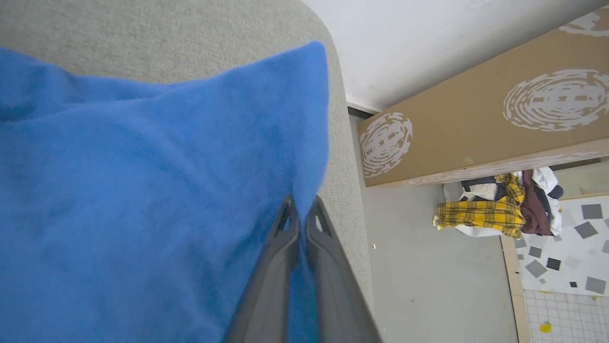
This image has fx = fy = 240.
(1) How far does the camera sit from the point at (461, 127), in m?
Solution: 0.567 metres
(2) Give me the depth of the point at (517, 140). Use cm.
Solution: 46.6 centimetres
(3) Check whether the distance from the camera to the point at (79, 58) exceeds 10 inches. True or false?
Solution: false
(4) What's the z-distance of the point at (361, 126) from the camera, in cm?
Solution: 80.4 centimetres
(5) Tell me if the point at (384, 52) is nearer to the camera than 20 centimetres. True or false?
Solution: false
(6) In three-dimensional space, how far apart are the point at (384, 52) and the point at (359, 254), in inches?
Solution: 21.2 inches
